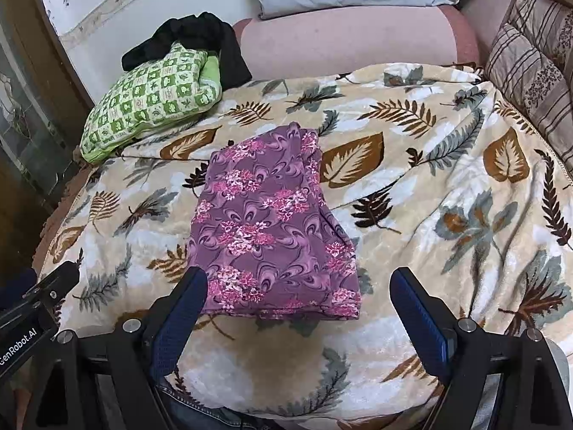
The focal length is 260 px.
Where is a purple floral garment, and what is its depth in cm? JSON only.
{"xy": [270, 245], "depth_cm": 32.3}
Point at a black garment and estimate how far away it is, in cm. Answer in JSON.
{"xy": [206, 31], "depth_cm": 64.4}
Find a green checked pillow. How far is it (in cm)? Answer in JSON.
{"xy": [170, 89], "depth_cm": 60.0}
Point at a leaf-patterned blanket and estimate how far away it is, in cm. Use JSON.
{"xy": [438, 180], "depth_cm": 37.9}
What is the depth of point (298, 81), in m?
0.67
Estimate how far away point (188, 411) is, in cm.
29.2
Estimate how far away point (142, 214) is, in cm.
47.5
